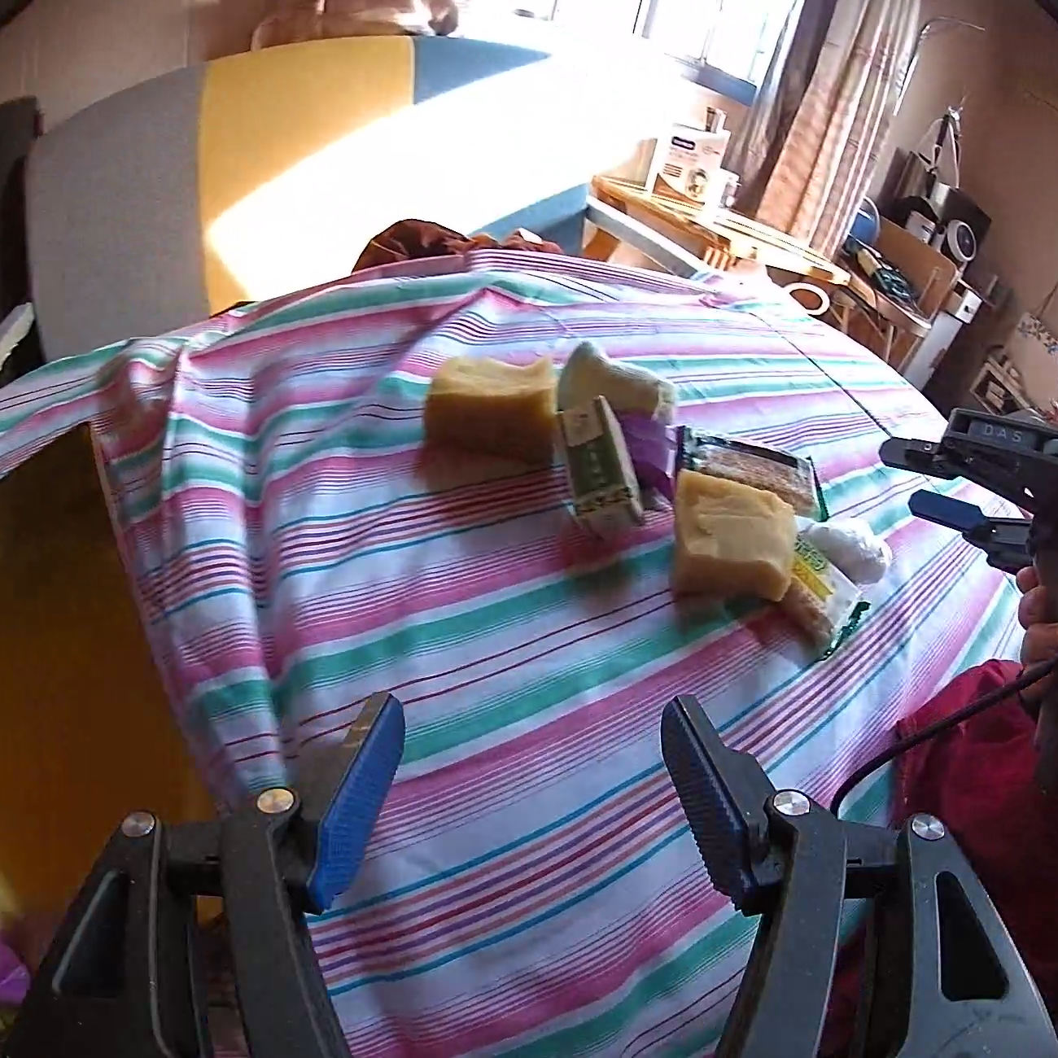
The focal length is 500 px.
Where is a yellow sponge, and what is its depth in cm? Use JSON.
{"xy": [491, 405], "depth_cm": 26.6}
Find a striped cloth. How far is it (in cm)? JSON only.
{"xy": [531, 902], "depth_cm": 15.6}
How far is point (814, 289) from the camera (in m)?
0.871
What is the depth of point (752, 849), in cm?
6.5
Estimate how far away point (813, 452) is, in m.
0.384
